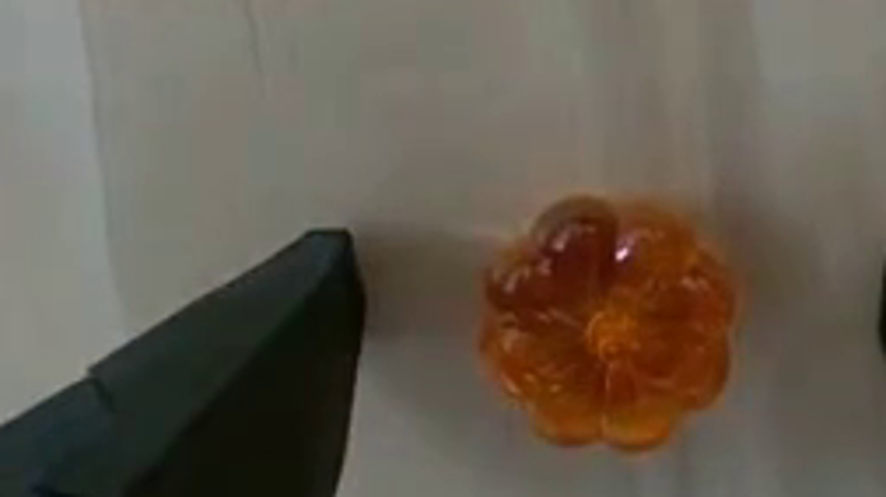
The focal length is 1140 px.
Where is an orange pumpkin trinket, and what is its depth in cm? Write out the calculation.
Position in the image: (611, 295)
Endpoints: (485, 312), (725, 334)
Size in the image = √((725 - 485)² + (334 - 312)²) = 241 px
Physical size ≈ 2.2 cm
Depth = focal length · physical size / size in the image = 1140 · 2.2 / 241 = 10.4 cm
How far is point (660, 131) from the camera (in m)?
0.10
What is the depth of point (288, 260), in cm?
9.5
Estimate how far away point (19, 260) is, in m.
0.10
